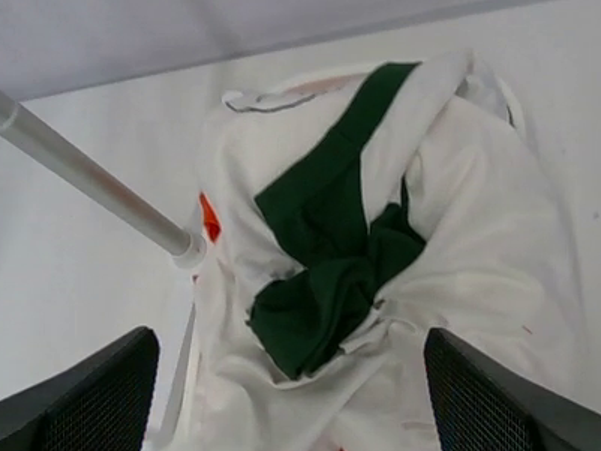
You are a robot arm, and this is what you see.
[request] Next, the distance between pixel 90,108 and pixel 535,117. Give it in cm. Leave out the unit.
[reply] 51.0
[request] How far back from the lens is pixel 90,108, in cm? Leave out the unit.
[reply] 72.8
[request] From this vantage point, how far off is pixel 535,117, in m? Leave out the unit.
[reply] 0.527
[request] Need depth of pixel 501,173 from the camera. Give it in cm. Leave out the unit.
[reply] 36.0
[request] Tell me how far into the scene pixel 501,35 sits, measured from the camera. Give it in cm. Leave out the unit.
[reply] 58.0
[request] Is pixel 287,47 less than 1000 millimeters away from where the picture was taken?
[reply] yes
